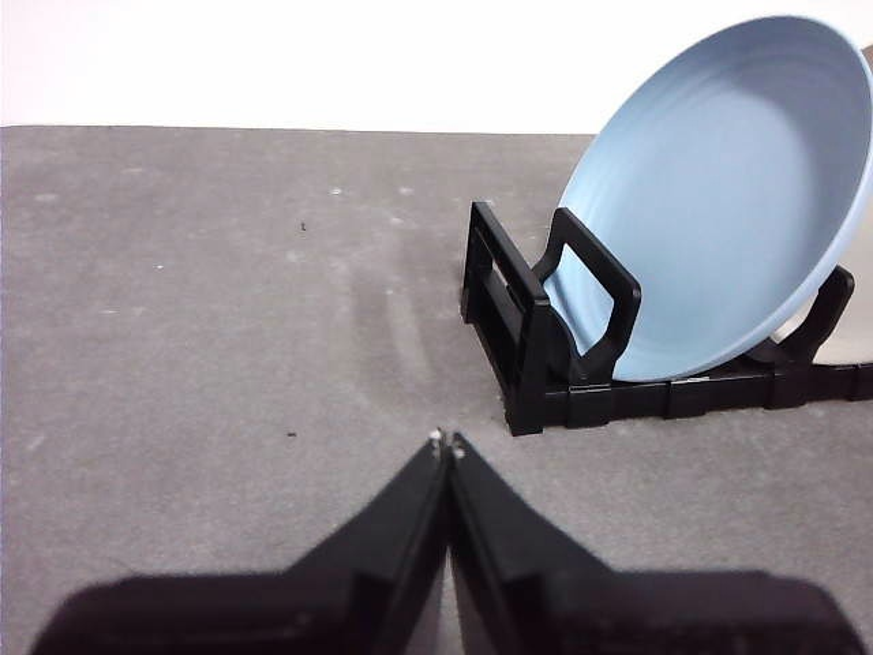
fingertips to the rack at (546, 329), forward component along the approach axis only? 15 cm in the pointing direction.
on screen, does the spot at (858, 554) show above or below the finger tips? In the camera image, the spot at (858, 554) is below the finger tips.
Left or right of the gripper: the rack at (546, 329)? Right for the rack at (546, 329).
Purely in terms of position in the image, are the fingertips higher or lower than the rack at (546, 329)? In the image, the fingertips appear lower than the rack at (546, 329).
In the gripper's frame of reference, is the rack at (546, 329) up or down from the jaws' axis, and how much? Move the gripper 3 cm down.
